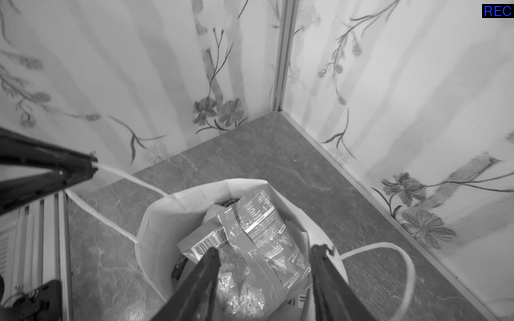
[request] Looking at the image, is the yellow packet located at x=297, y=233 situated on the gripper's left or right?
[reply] Right for the yellow packet located at x=297, y=233.
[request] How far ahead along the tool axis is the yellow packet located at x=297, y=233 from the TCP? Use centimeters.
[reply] Roughly 11.6 cm.
